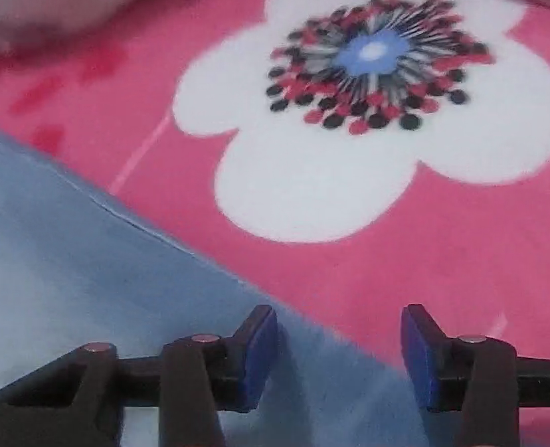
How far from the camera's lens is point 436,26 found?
0.256 metres

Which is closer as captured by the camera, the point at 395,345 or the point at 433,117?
the point at 395,345

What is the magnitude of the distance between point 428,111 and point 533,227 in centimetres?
7.9

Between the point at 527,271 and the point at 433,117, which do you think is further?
the point at 433,117

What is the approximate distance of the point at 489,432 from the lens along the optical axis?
0.208 ft

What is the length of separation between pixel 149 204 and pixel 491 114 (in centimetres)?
17.2

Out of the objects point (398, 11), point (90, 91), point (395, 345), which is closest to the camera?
point (395, 345)

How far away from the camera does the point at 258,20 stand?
31.3 centimetres

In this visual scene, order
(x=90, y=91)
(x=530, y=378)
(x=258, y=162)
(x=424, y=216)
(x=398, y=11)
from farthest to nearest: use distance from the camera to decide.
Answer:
(x=90, y=91)
(x=398, y=11)
(x=258, y=162)
(x=424, y=216)
(x=530, y=378)

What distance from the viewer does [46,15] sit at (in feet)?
1.173

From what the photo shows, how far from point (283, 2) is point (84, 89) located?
15.6 centimetres

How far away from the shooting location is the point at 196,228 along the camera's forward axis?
228mm

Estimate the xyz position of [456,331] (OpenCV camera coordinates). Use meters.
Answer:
(0.062, 0.038, 0.164)

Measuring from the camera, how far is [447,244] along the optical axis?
18.5 centimetres

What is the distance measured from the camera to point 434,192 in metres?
0.200

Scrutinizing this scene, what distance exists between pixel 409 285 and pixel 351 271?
0.023m

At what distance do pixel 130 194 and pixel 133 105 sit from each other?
0.258 feet

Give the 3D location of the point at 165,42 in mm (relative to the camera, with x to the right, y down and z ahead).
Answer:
(-81, -127, 337)

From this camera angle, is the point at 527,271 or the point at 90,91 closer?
the point at 527,271

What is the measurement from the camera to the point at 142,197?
0.252m

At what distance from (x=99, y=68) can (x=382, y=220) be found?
0.258m

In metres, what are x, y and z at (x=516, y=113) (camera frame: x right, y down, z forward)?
(0.111, -0.051, 0.210)

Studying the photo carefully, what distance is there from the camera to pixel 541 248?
17.1cm
